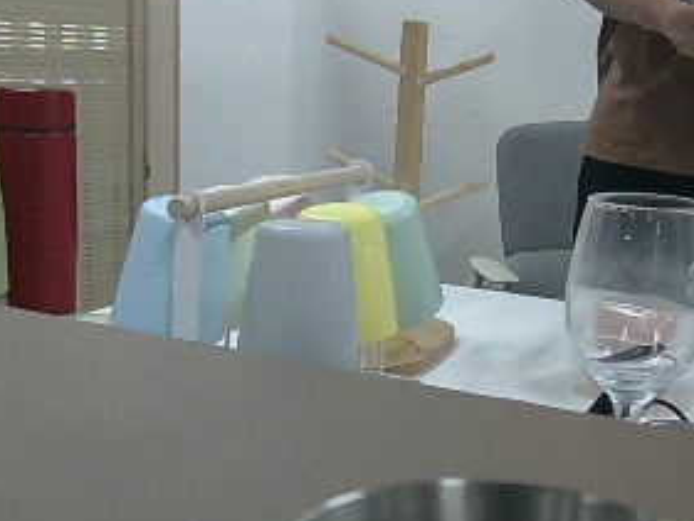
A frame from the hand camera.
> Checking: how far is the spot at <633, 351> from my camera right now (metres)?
approx. 0.578 metres
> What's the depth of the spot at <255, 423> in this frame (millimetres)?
approx. 507 millimetres
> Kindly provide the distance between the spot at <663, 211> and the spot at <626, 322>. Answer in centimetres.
approx. 5.8 centimetres
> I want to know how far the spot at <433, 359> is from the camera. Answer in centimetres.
approx. 99.3 centimetres
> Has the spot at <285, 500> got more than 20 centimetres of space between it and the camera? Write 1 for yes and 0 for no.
1
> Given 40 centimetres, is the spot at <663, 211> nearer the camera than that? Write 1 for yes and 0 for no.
0
